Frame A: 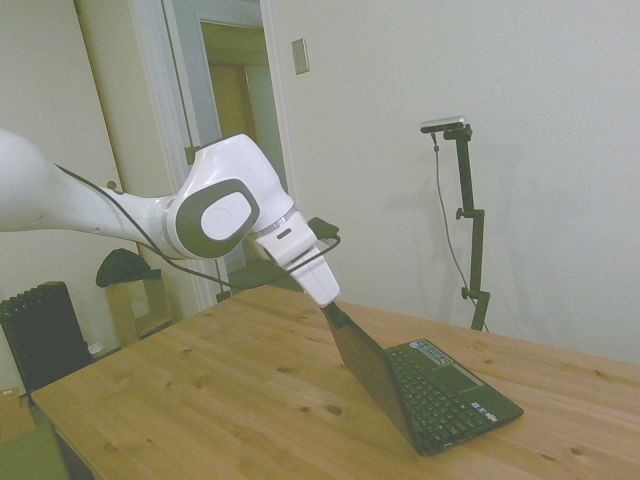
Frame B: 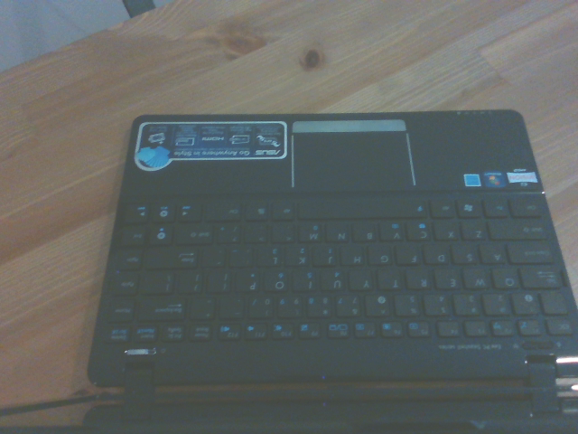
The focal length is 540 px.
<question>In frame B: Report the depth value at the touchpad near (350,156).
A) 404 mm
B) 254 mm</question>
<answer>A</answer>
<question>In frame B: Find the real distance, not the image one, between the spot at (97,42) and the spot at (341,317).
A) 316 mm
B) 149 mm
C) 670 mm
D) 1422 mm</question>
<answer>A</answer>
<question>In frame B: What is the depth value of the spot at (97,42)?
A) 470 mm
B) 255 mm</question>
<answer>A</answer>
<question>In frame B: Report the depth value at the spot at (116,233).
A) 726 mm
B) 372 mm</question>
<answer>B</answer>
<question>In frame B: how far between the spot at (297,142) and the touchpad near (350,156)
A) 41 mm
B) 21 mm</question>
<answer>A</answer>
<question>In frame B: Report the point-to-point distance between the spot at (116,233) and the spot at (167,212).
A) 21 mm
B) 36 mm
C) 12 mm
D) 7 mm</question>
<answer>B</answer>
